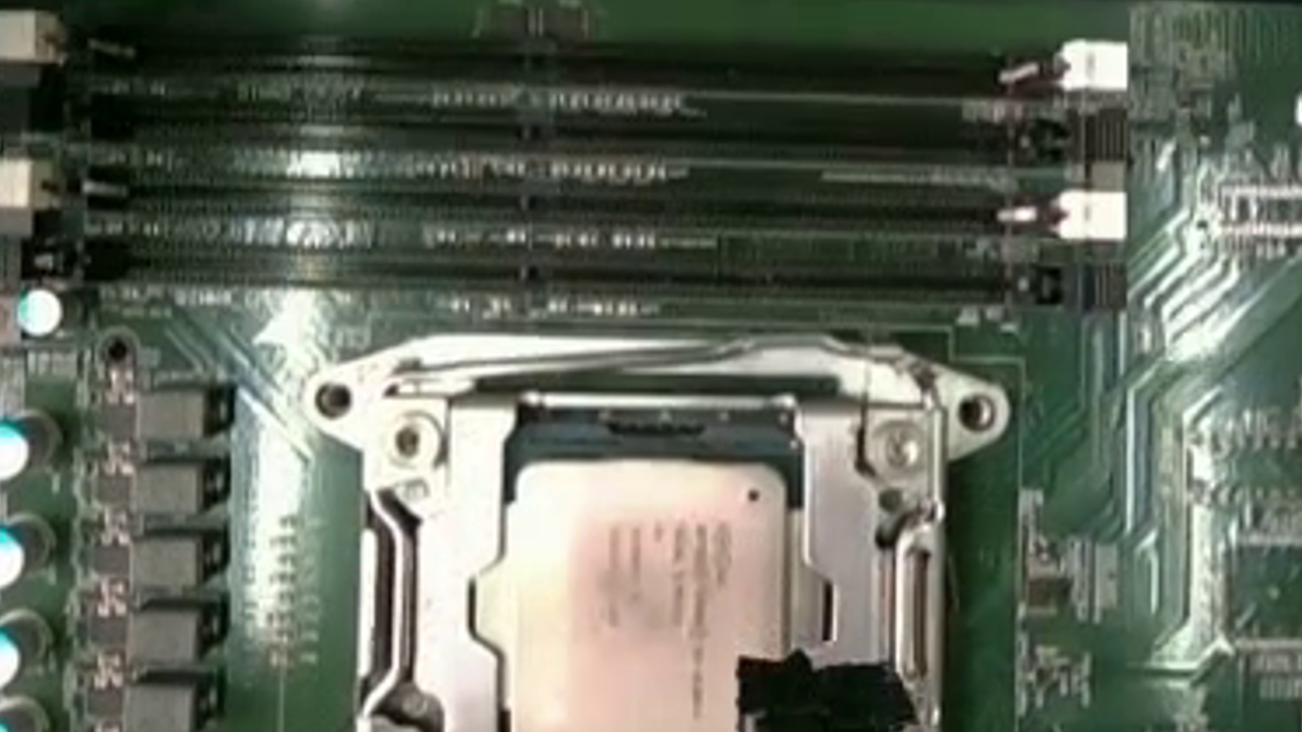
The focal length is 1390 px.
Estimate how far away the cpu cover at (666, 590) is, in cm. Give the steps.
Physical size ≈ 8.3 cm
Opposite edges: (358, 590), (943, 590)
Size in pixels = 943 - 358 = 585 px
Depth = focal length * physical size / size in pixels = 1390 * 8.3 / 585 = 19.7 cm
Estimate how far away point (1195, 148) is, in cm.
20.9
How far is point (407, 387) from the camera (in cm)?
20.1
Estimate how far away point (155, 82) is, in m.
0.201
